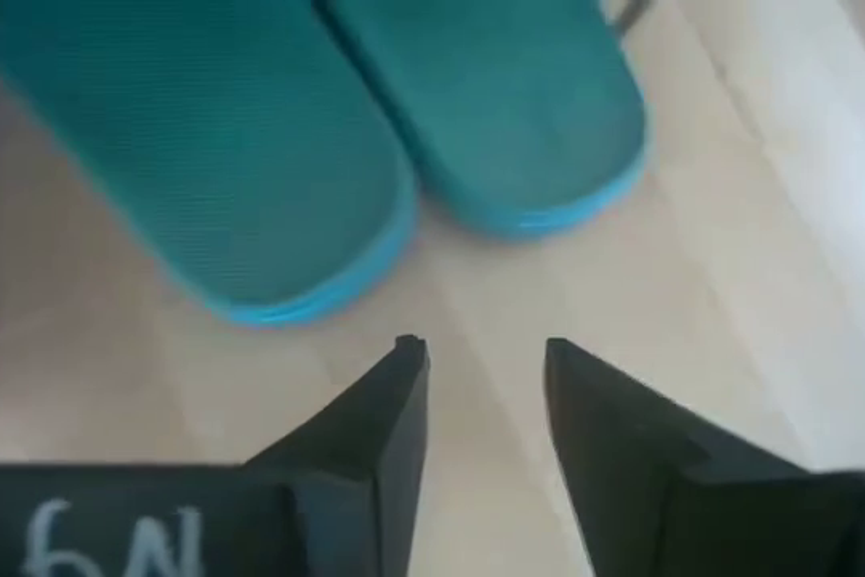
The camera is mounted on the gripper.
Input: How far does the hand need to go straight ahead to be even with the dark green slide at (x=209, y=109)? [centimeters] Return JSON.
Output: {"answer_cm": 7.1}
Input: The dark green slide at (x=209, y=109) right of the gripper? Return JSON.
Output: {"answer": false}
